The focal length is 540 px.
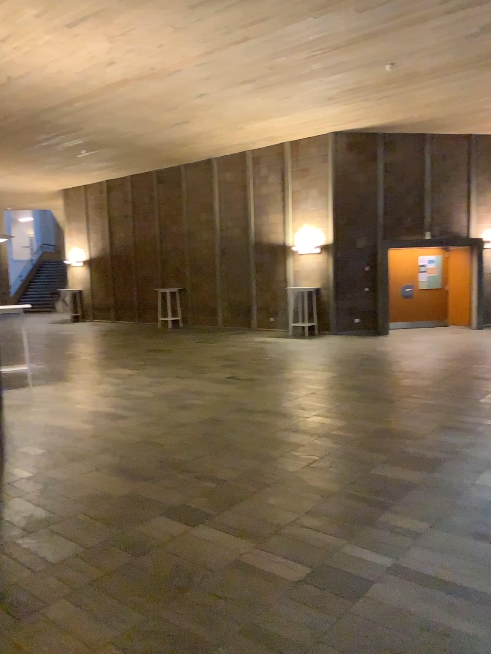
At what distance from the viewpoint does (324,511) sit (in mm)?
3521

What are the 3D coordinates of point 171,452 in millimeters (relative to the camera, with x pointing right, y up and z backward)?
(-628, -1139, -4676)

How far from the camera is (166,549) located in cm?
306

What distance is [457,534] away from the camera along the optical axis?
3.18 m

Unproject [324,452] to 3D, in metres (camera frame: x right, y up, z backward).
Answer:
(0.68, -1.13, -4.63)

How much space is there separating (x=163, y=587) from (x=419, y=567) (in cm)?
132

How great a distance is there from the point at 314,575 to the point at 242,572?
0.37 meters

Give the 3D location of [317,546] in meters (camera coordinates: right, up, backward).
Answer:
(0.41, -1.28, -3.06)

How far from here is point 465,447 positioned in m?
4.68

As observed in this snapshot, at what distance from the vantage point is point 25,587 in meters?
2.73

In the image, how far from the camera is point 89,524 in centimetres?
340

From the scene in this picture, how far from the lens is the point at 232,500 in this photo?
12.1 ft

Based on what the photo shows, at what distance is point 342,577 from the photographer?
2748 mm

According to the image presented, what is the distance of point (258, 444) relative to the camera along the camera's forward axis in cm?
484
